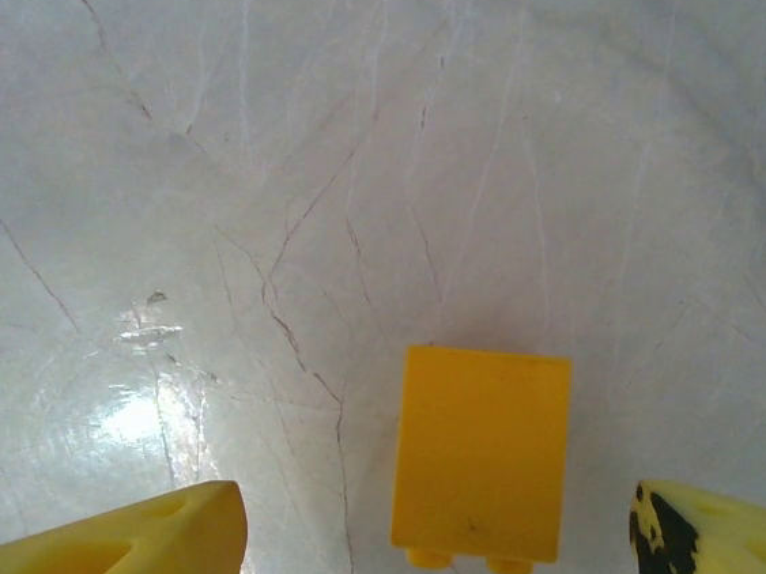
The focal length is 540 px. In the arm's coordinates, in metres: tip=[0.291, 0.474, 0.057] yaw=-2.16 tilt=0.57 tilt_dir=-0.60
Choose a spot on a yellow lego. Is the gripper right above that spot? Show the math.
Yellow lego: at (480, 456)
Spot straight below the gripper: (437, 498)
Error right in the image ≈ 0.009 m
Error up in the image ≈ 0.008 m
Image right, in the arm's axes = (cos(yaw), sin(yaw)) = (cos(-2.16), sin(-2.16)) = (-0.556, -0.831)
Image up, in the arm's axes = (-sin(yaw), cos(yaw)) = (0.831, -0.556)
Move = error right × image right + error up × image up = 0.009 × (-0.556, -0.831) + 0.008 × (0.831, -0.556) = (0.002, -0.012) m
Goal = tip + move = (0.291, 0.474) + (0.002, -0.012) = (0.293, 0.462) m
Length of the move = √(0.002² + (-0.012)²) = 0.012 m
Lined up (within 0.02 m)? 0.012 < 0.02, so yes
